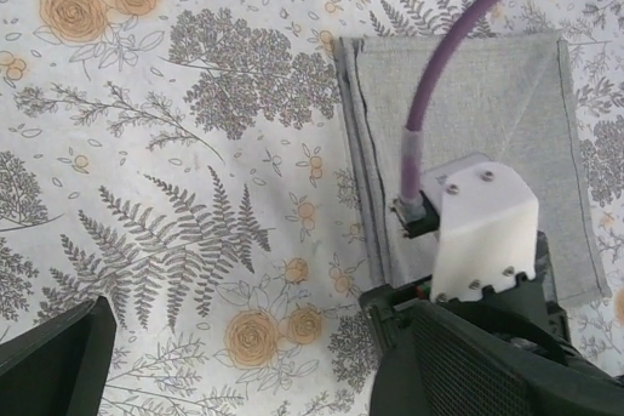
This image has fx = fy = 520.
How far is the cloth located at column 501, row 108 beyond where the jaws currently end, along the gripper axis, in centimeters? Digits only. 30.3
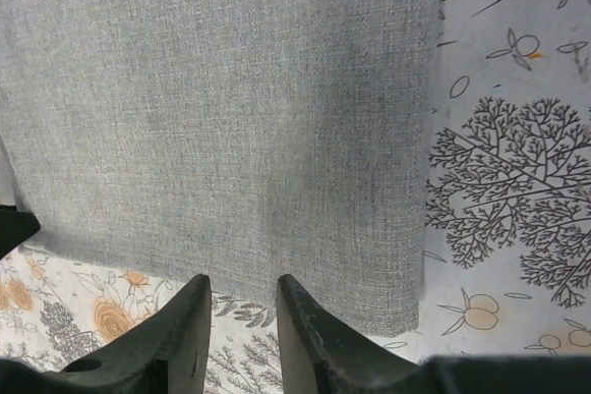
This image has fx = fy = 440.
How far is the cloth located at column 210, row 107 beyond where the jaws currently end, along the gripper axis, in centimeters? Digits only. 7.7
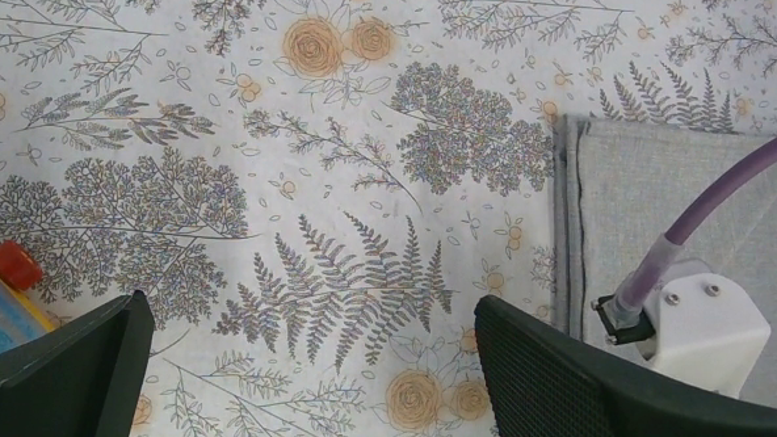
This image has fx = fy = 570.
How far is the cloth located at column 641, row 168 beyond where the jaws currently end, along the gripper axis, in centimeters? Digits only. 22.7
